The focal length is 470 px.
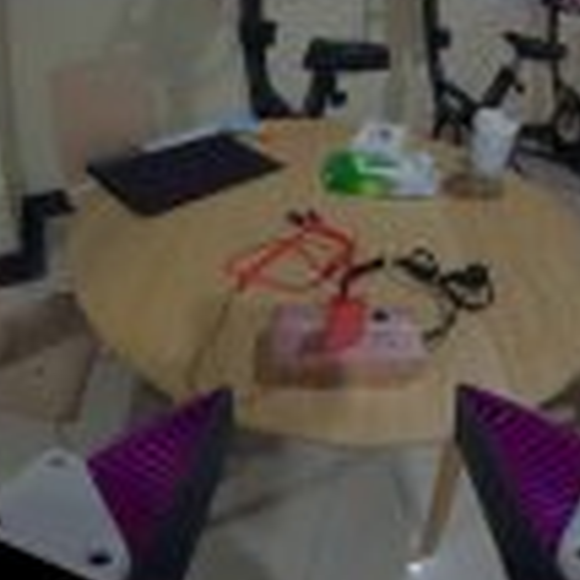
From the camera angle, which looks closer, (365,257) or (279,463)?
(365,257)

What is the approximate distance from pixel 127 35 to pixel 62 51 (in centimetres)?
32.0

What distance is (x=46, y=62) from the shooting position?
1.76m

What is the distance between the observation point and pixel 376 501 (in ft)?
3.84

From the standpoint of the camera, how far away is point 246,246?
0.67 m

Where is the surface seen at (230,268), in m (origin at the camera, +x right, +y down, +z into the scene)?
(-0.079, -0.027, 0.627)

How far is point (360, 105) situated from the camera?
2.66m

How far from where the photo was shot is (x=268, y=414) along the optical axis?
44.6cm

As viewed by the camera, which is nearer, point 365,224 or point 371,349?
point 371,349

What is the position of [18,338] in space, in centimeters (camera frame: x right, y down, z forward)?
(-62.5, 13.5, 95.7)

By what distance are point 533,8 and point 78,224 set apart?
3.60 metres

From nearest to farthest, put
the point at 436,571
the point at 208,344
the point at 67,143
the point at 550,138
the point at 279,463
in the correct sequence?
the point at 208,344 < the point at 436,571 < the point at 279,463 < the point at 67,143 < the point at 550,138

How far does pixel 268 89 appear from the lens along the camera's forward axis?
1829 millimetres

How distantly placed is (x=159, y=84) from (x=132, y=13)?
38.5cm

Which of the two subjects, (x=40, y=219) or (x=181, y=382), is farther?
(x=40, y=219)

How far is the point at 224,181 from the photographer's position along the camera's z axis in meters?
0.82

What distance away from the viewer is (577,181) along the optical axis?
9.659 ft

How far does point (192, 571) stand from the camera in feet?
3.22

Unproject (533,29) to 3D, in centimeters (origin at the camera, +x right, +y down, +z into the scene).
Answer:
(185.5, -196.1, 288.7)

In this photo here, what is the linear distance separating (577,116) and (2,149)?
3.43m

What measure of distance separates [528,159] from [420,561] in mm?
3083

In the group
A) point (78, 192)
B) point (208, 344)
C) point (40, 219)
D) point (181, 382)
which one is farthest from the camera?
point (40, 219)

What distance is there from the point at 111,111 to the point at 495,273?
1381 millimetres
